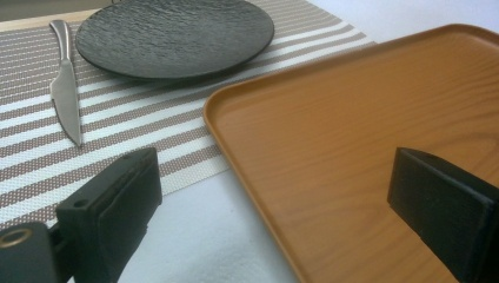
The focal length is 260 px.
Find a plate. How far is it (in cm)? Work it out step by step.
Pixel: (174, 37)
Endpoints: (75, 40), (271, 40)
Size in pixels = 271 − 75 = 196 px
Physical size ≈ 19.6 cm
Depth = focal length × physical size / size in pixels = 260 × 19.6 / 196 = 26.0 cm
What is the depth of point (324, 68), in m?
0.262
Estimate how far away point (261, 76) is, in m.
0.260
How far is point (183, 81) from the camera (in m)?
0.246
